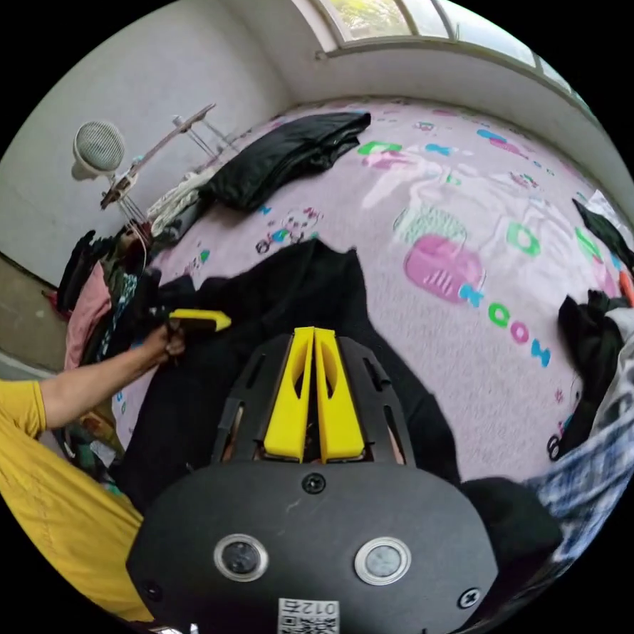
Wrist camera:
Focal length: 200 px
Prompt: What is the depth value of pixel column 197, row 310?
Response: ~33.8 cm.

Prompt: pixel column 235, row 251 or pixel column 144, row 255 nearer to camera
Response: Pixel column 235, row 251.

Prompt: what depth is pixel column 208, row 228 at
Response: ~60.3 cm.

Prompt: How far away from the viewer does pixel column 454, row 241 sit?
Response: ~29.3 cm.

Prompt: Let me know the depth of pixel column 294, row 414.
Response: ~6.6 cm.

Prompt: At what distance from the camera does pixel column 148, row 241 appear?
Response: ~71.5 cm.

